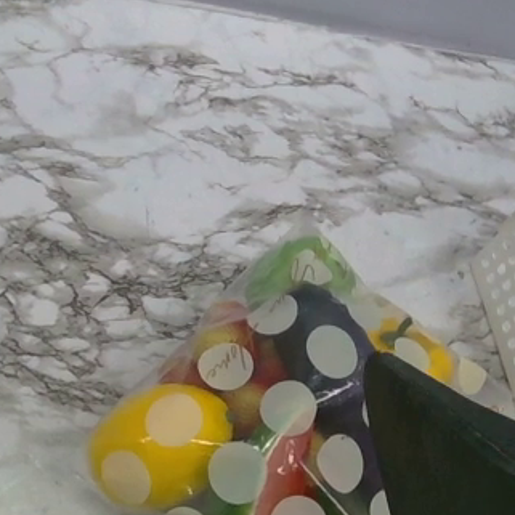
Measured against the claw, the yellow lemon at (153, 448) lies left.
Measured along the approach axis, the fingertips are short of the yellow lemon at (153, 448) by 5.8 centimetres.
